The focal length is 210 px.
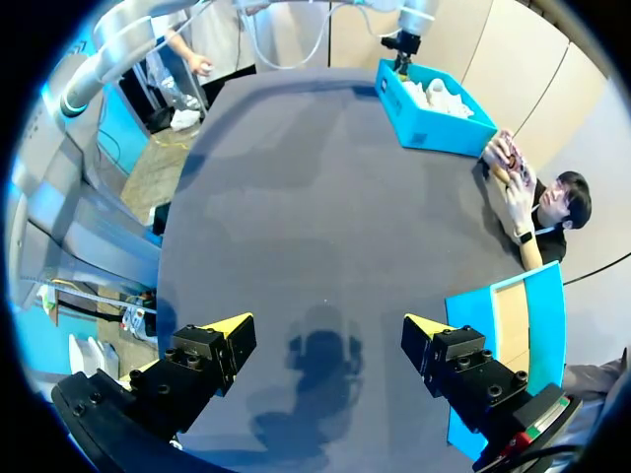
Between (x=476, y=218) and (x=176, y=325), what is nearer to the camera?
(x=176, y=325)

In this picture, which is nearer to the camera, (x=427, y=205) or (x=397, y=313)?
(x=397, y=313)

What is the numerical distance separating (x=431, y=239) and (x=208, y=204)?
1.716ft

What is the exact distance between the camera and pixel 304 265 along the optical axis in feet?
1.287

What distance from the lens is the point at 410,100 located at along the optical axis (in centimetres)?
40.4

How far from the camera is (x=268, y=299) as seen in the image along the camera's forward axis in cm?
36.8

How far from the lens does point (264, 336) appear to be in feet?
1.124

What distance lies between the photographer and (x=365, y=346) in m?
0.342

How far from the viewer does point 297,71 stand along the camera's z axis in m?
0.687

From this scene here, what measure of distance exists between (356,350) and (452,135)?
587 millimetres

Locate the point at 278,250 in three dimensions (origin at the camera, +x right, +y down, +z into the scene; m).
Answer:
(-0.101, 0.017, 0.401)

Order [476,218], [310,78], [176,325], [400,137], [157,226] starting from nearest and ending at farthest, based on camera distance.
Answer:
[176,325]
[476,218]
[400,137]
[310,78]
[157,226]

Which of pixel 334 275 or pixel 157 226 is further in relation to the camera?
pixel 157 226

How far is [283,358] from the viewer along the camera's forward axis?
12.98 inches

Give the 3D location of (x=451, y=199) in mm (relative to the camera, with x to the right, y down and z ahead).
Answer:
(310, -109, 458)

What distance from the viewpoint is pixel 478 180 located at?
0.489 metres

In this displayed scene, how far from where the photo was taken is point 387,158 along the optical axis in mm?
494

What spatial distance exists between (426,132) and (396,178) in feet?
0.544

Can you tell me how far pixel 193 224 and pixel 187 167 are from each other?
21.4 cm

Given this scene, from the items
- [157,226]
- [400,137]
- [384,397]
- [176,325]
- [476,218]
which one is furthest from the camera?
[157,226]

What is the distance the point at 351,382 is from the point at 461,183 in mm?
559

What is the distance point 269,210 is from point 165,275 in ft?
0.990

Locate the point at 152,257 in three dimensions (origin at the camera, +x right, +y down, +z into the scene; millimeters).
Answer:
(-719, 62, 613)
